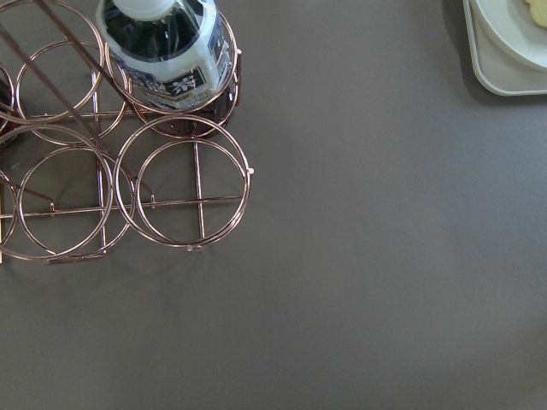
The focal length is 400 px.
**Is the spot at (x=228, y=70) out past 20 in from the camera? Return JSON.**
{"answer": false}

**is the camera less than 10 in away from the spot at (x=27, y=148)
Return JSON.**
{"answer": false}

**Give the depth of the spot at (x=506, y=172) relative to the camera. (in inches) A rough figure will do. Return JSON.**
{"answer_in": 16}

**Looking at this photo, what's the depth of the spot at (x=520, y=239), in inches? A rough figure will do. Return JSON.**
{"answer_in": 16}

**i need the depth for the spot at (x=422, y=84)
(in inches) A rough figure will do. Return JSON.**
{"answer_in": 16}

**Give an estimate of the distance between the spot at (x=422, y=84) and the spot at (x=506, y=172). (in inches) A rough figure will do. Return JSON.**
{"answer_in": 5}

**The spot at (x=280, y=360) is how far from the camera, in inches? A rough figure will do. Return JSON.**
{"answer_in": 14}

